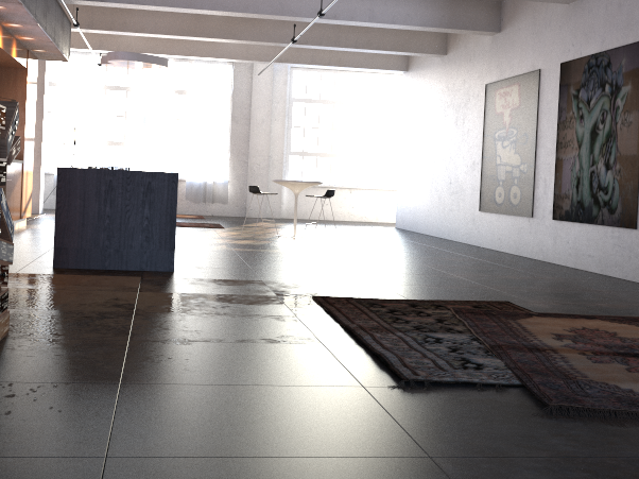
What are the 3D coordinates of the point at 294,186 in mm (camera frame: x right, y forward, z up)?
(-415, 15571, 883)

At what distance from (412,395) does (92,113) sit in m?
19.2

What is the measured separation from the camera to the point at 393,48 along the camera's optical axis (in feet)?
57.7

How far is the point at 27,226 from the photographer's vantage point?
1501 cm

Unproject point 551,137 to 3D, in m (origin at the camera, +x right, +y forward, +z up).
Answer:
(3.18, 12.85, 1.40)

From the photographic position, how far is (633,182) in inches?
417

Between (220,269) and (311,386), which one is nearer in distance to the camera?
(311,386)

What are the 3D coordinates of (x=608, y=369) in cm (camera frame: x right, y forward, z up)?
(151, 495, -67)

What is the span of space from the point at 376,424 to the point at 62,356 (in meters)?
1.84

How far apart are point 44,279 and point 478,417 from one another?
5.04 meters

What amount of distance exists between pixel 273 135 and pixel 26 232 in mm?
10014

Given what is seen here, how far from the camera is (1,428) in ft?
11.1

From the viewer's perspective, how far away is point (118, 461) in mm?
3080

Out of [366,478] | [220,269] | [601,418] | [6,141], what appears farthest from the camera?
[220,269]

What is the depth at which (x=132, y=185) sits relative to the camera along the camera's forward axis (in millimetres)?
9018

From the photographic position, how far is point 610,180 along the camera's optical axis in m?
11.1

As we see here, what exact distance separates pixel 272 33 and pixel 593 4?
7064mm

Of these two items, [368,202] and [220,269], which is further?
[368,202]

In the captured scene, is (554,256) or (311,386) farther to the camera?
(554,256)

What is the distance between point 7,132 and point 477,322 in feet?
10.9

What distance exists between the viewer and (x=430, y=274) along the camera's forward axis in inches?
400

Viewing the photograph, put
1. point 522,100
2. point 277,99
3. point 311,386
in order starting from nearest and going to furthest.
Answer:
point 311,386 < point 522,100 < point 277,99

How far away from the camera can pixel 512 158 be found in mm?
14253
